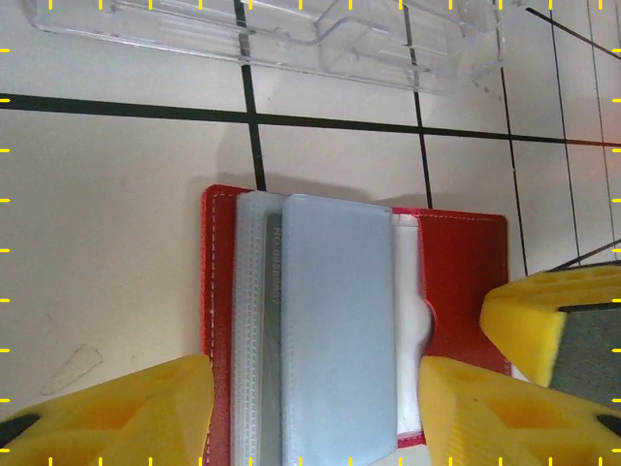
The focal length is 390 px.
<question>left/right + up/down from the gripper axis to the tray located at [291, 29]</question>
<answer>Left: 0.9 cm and up: 7.8 cm.</answer>
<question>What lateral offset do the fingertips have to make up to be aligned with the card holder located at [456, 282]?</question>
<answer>Right: 6.8 cm.</answer>
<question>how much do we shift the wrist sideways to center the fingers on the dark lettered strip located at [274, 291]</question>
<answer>Left: 1.3 cm.</answer>
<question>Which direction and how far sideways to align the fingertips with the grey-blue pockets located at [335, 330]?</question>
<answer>Right: 0.8 cm.</answer>
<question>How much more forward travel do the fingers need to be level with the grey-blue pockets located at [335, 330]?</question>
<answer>3.9 cm.</answer>
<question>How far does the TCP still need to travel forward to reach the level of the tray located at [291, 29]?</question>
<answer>10.1 cm.</answer>
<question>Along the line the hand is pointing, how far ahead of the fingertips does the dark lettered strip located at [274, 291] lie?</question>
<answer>3.6 cm.</answer>
